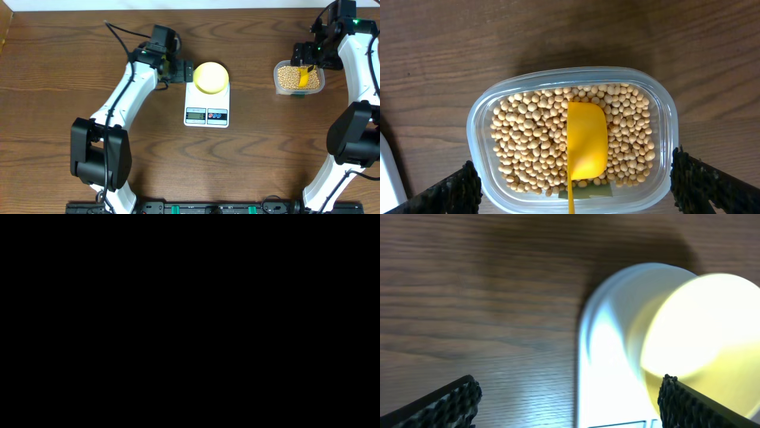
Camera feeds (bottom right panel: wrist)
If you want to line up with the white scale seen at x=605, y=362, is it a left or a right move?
Right
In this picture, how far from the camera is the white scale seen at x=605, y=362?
17.1 cm
